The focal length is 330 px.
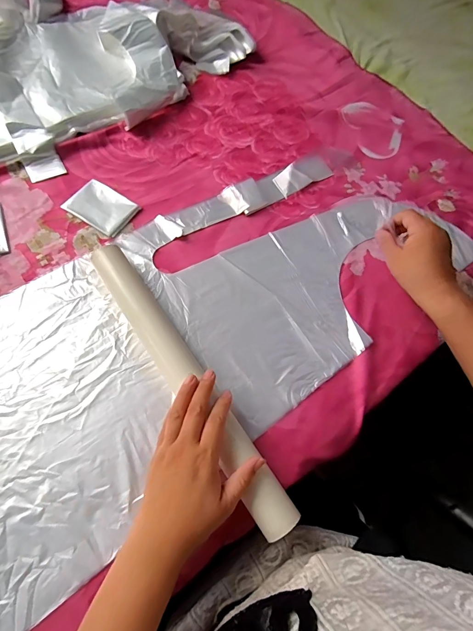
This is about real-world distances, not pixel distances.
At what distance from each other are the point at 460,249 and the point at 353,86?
0.353 meters

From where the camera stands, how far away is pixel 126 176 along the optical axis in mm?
489

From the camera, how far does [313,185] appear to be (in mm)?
520

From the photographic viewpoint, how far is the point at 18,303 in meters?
0.397

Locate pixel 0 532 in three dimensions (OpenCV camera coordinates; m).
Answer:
(-0.221, 0.203, 0.311)

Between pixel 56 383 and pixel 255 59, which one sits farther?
pixel 255 59

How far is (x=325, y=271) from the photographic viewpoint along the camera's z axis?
46.1cm

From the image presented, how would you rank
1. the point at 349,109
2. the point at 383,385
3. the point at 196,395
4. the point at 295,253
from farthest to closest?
the point at 349,109 → the point at 295,253 → the point at 383,385 → the point at 196,395

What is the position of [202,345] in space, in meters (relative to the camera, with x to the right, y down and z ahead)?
(-0.041, 0.036, 0.402)

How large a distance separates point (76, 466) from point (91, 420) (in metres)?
0.046

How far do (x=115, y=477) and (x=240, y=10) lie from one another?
84.3cm

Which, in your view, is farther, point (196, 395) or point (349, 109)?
point (349, 109)

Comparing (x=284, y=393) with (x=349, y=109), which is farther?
(x=349, y=109)

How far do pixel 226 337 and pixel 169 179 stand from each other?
0.262 m

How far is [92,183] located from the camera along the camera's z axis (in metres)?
0.466

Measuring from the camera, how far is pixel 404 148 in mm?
564

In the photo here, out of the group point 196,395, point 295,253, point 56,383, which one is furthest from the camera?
point 295,253

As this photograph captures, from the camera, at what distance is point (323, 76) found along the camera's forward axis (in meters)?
0.609

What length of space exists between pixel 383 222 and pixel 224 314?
23.5 cm

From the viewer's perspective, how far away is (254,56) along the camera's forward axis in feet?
1.995

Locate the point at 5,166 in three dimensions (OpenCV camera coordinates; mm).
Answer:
(-323, -208, 465)

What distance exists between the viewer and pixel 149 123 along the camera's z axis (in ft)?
1.737

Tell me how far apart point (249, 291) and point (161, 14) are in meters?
0.500
